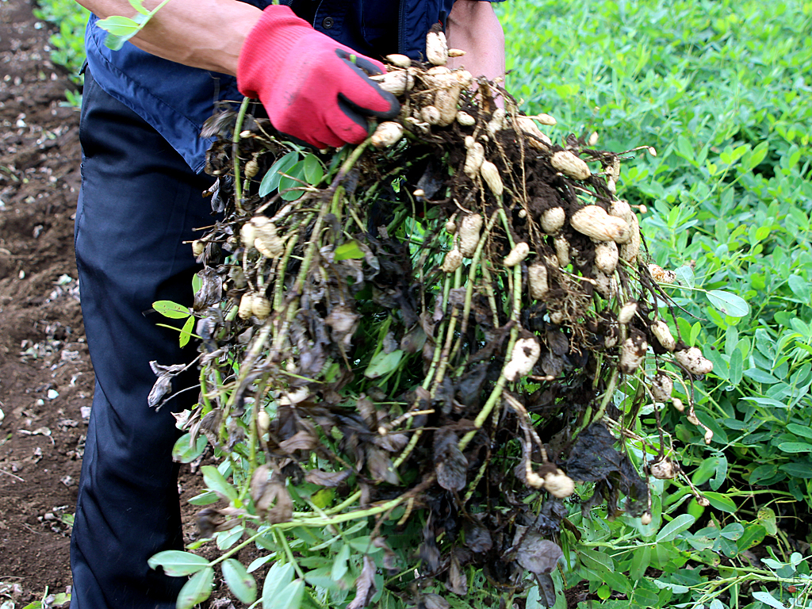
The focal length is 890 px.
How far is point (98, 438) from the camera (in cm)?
117.6
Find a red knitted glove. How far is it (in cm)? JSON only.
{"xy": [310, 81], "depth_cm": 87.0}
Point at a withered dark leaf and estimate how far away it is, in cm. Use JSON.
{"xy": [449, 461], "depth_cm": 76.2}
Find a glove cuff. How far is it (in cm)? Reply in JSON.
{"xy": [268, 47], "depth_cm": 92.2}
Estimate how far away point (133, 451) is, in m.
1.148
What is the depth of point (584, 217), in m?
0.810
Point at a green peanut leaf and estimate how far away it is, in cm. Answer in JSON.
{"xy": [178, 563], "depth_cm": 78.4}
